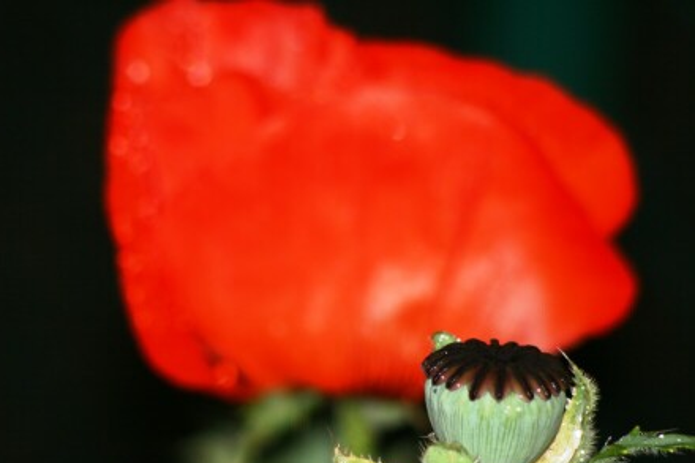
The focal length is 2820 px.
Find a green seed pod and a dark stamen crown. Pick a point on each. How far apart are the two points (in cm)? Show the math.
Green seed pod: at (496, 402), depth ≈ 42.6 cm
Dark stamen crown: at (498, 370), depth ≈ 43.1 cm
Gap in the image plane ≈ 0.5 cm
Depth gap = 43.1 − 42.6 = 0.5 cm
Distance = √(gap in the image plane² + depth gap²) = √(0.5² + 0.5²) = 0.7 cm
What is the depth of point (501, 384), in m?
0.427
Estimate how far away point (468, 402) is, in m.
0.427
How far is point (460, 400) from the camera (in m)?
0.427
